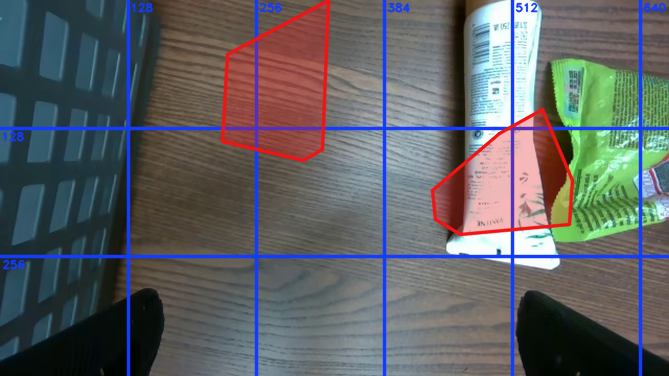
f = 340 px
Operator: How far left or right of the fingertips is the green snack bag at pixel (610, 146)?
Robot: 20.2 centimetres right or so.
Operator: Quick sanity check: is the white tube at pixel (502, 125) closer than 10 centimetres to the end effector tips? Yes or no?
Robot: no
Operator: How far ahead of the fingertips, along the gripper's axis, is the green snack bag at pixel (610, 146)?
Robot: The green snack bag at pixel (610, 146): 16.5 centimetres.
